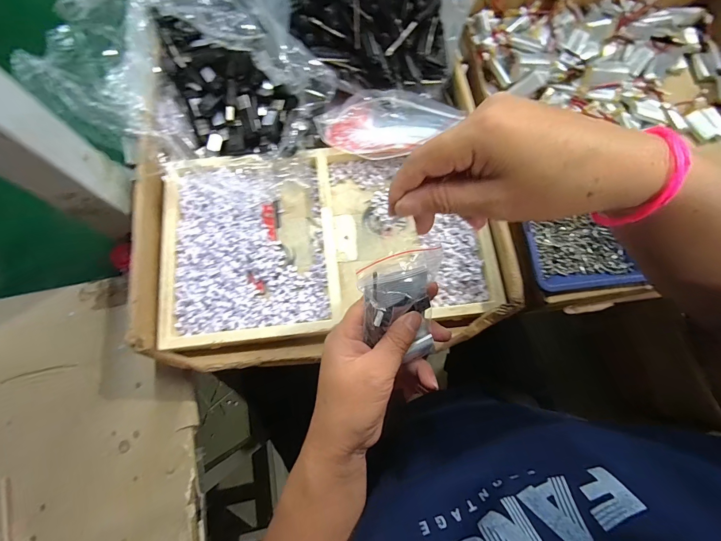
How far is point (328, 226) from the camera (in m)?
0.328
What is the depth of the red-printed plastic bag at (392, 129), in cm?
36.5
